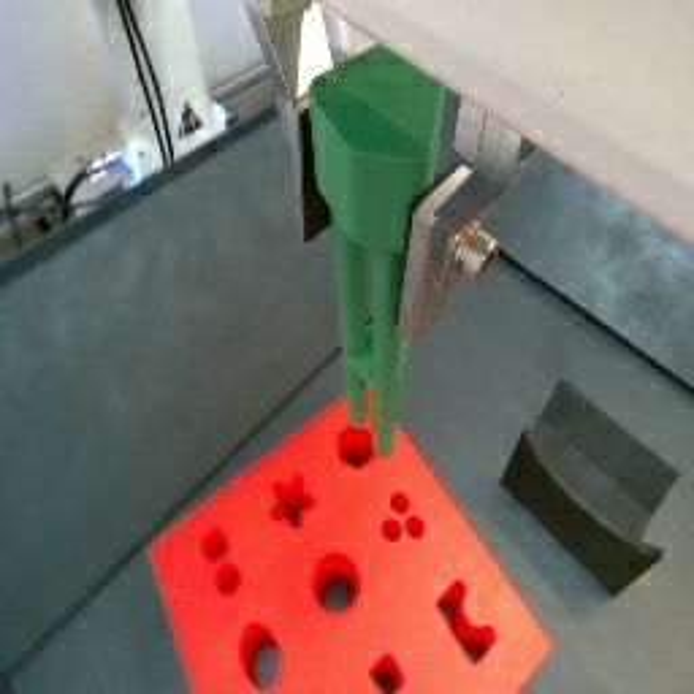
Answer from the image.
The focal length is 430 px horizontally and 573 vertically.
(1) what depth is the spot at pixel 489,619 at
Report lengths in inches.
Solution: 12.7 in
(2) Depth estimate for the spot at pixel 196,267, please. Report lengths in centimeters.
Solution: 42.6 cm
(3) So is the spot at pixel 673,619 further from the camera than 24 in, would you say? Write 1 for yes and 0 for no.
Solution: 0
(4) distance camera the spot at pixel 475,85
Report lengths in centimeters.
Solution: 7.7 cm
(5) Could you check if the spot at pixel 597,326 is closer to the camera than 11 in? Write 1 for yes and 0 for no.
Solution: 0
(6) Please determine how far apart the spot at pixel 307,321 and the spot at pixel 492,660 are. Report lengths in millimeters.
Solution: 305 mm
